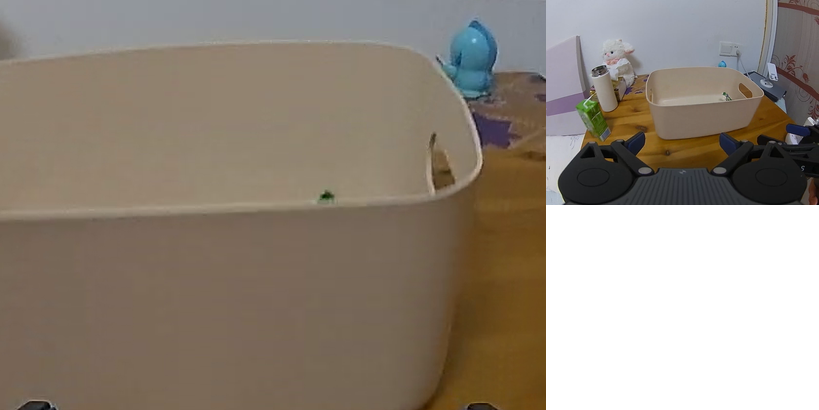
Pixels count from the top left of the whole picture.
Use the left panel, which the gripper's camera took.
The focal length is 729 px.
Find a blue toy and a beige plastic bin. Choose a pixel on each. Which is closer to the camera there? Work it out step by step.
Blue toy: at (472, 59), depth: about 64.9 cm
Beige plastic bin: at (156, 312), depth: about 26.9 cm
Comparison: 26.9 < 64.9
Closer to the camera: beige plastic bin
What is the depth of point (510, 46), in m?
0.73
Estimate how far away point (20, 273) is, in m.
0.26
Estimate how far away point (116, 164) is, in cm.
45.8
